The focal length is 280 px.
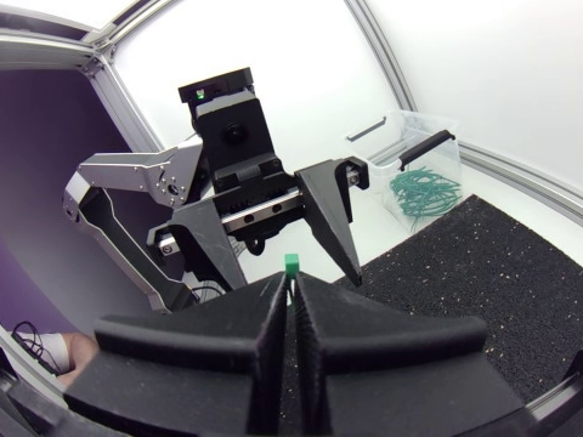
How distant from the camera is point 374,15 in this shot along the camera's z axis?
606mm

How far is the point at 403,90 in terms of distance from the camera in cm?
71.2

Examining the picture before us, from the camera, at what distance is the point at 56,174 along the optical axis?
1.063 metres

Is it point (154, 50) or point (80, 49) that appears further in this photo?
point (154, 50)

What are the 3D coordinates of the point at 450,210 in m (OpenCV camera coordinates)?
(0.314, -0.012, 0.484)

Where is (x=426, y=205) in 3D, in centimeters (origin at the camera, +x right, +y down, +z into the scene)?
(26.5, -2.3, 49.6)

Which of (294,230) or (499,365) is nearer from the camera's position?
(499,365)

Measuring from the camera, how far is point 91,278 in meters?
1.168

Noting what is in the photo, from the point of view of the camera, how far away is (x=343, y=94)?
737 millimetres

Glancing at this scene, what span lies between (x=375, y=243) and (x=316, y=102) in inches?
17.24

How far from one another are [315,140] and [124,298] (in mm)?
1332

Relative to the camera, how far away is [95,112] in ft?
4.262

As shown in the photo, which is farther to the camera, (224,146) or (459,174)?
(459,174)

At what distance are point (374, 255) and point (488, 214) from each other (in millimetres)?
242

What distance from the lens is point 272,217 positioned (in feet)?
0.628

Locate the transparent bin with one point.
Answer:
(420,153)

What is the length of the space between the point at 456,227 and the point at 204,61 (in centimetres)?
73.9

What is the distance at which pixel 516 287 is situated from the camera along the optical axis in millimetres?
282
